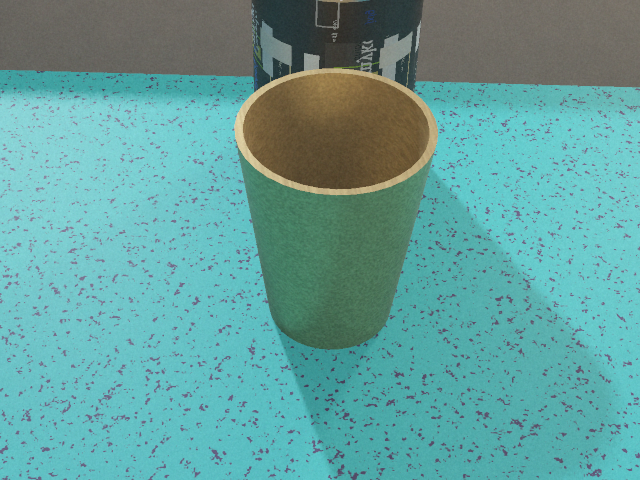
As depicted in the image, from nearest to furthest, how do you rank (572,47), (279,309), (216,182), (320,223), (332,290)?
(320,223) < (332,290) < (279,309) < (216,182) < (572,47)

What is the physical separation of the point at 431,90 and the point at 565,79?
0.200 m

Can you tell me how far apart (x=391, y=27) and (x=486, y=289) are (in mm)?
117

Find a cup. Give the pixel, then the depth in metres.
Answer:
(333, 232), 0.368 metres

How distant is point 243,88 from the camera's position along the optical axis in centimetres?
55.1

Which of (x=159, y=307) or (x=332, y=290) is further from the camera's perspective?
(x=159, y=307)

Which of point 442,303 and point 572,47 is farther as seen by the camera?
point 572,47

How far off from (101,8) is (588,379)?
16.51 inches

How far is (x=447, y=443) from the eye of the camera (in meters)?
0.394

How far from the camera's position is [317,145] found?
0.422 m

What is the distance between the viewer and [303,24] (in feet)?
1.401

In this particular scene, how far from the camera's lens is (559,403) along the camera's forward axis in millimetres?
409

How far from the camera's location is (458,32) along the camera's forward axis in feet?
2.275

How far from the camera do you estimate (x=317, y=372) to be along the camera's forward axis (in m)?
0.417

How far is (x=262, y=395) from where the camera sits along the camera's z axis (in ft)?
1.341

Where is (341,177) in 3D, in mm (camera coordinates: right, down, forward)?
(9, -25, 432)

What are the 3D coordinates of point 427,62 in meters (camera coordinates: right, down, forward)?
(0.072, -0.119, 0.710)

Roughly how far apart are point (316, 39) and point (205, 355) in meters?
0.135
